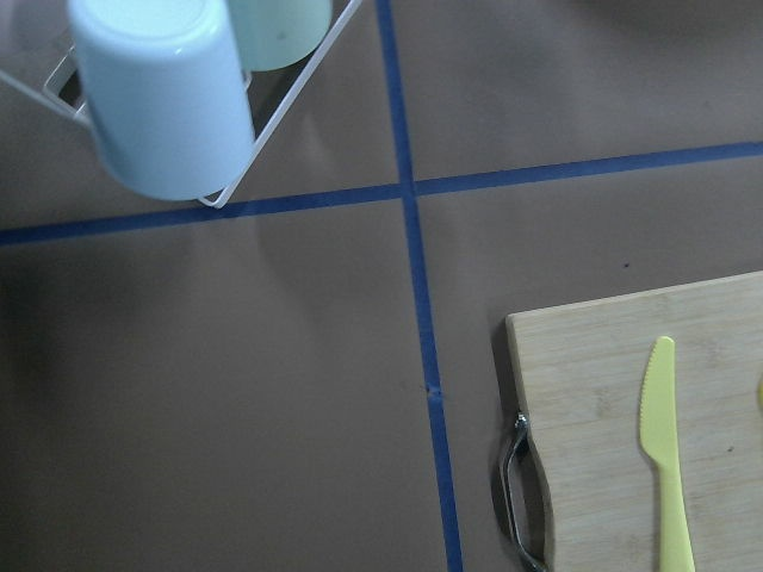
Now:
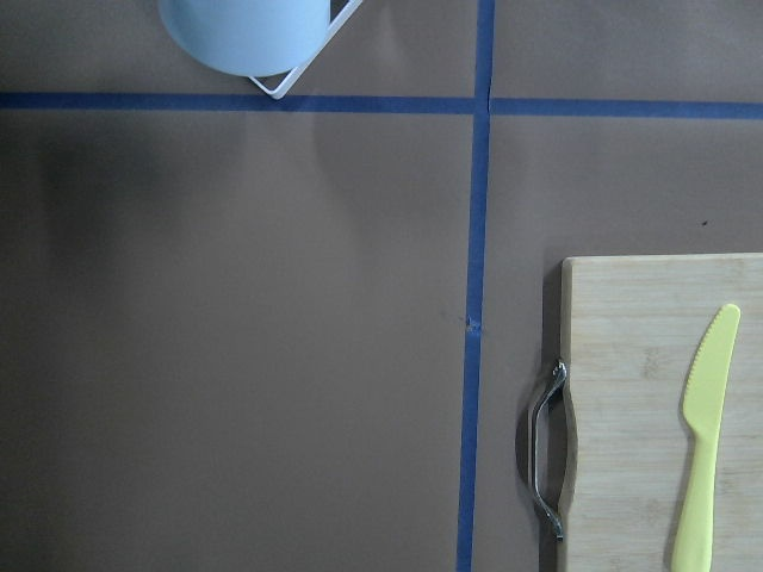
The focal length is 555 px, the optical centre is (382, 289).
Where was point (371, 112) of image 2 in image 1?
[307, 208]
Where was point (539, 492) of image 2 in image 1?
[523, 546]
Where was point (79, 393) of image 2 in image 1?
[54, 520]
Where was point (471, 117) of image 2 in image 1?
[399, 200]
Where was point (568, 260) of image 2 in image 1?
[509, 317]
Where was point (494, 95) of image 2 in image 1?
[416, 179]
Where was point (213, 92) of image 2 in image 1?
[158, 210]
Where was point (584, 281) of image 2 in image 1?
[528, 335]
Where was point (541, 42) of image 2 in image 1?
[451, 127]
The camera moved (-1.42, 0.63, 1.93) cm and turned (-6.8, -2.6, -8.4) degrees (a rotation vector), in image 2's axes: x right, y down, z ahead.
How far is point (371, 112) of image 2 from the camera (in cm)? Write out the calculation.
Match in image 1: (307, 208)
Lens distortion: small
With the camera's turn undone = (307, 208) rotated by (6.8, 2.6, 8.4) degrees = (349, 131)
Disparity in x = 349 − 371 = -22 px
Pixels from centre = 349 − 382 = -33 px
Depth = (focal length × move right − pixels from centre × move ahead) / disparity = (555 × (-1.42) − (-33) × 1.93) / (-22) = (-788.1 − (-63.69)) / (-22) = -724.41 / (-22) = 32.9 cm
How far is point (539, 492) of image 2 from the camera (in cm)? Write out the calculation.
Match in image 1: (523, 546)
Lens distortion: small
With the camera's turn undone = (523, 546) rotated by (6.8, 2.6, 8.4) degrees = (509, 491)
Disparity in x = 509 − 539 = -30 px
Pixels from centre = 509 − 382 = 127 px
Depth = (focal length × move right − pixels from centre × move ahead) / disparity = (555 × (-1.42) − 127 × 1.93) / (-30) = (-788.1 − 245.11) / (-30) = -1033.21 / (-30) = 34.4 cm
